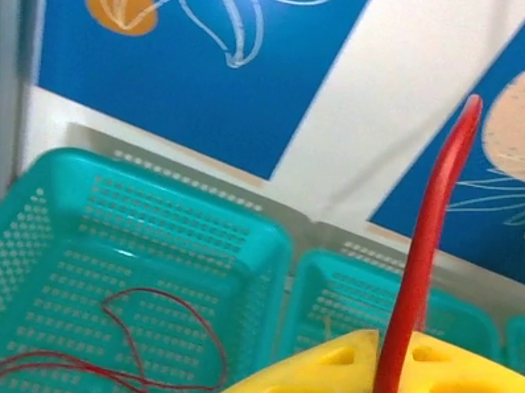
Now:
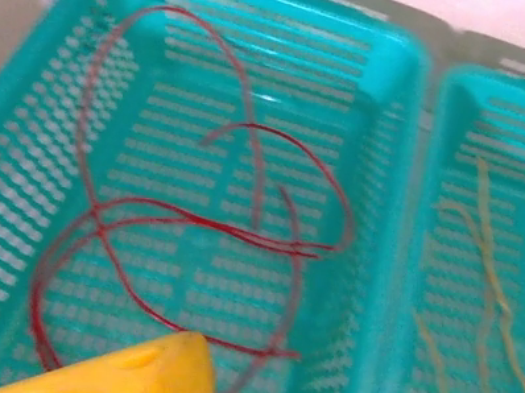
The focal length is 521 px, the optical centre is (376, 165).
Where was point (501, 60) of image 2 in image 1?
[344, 242]
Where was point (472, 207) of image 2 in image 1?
hidden
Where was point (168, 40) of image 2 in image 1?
[84, 216]
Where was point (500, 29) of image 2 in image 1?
[343, 222]
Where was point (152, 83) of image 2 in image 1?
[62, 250]
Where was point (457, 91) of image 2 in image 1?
[311, 269]
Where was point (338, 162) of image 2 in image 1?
[216, 319]
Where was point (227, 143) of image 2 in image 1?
[123, 302]
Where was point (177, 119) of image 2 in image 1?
[82, 281]
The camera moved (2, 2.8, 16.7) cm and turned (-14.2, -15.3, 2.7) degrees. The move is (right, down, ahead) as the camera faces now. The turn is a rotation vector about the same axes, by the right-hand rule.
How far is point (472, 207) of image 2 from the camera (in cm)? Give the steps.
In image 1: hidden, so can't triangulate
Depth ≈ 46.7 cm
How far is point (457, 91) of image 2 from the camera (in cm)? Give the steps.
In image 1: (311, 269)
Lens distortion: small
With the camera's turn undone = (311, 269) rotated by (14.2, 15.3, -2.7) degrees = (453, 138)
Parallax in y = 138 − 91 = 47 px
Pixels from centre = 138 − 165 = -27 px
Depth = (focal length × move down − pixels from centre × move ahead) / parallax = (521 × 2.8 − (-27) × 16.7) / 47 = (1458.8 − (-450.9)) / 47 = 1909.7 / 47 = 40.6 cm
